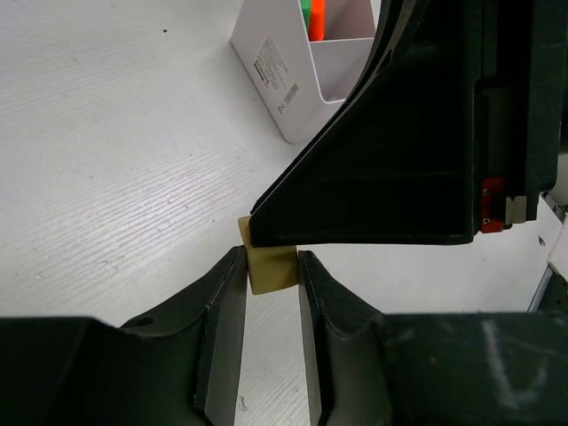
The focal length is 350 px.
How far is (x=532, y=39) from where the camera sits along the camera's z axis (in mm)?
92

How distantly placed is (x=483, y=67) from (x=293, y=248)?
9.1cm

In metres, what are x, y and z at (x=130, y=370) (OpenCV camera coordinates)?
(-0.021, 0.020, 0.046)

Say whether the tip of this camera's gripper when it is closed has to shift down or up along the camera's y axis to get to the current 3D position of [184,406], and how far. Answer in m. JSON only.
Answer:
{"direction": "down", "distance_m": 0.019}

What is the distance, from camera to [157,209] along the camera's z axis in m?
0.28

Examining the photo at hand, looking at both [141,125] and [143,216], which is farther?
[141,125]

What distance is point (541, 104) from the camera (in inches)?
3.82

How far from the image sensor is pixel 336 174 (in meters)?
0.12

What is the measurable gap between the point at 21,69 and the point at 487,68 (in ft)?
1.06

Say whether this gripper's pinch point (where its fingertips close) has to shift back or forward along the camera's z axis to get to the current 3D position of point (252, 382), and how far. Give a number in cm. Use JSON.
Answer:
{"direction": "forward", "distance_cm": 10.9}

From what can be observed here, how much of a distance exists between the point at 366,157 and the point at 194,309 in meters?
0.07

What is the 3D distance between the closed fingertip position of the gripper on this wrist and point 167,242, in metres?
0.15

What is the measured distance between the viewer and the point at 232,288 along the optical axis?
0.349ft

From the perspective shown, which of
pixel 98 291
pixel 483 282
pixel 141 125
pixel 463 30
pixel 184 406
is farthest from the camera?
pixel 483 282

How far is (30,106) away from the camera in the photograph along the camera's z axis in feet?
0.85

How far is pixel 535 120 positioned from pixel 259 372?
0.24 m

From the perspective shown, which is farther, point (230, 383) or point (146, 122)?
point (146, 122)

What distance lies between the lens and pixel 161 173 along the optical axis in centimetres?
28.8

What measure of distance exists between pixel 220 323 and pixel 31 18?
1.114 feet

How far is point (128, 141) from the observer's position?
285 millimetres

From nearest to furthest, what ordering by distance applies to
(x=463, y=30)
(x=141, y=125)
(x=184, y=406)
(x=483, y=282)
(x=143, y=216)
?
(x=184, y=406)
(x=463, y=30)
(x=143, y=216)
(x=141, y=125)
(x=483, y=282)

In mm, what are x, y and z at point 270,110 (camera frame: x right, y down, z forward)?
(-17, -112, 361)

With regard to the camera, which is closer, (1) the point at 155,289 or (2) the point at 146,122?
(1) the point at 155,289

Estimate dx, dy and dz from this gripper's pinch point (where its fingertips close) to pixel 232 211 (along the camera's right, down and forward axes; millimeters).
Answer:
(-41, -22, 155)

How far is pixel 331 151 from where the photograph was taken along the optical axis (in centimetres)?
11.5

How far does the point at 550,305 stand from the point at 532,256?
7.0 centimetres

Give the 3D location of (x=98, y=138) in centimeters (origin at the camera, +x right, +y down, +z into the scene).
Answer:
(-15.0, -6.3, 27.5)
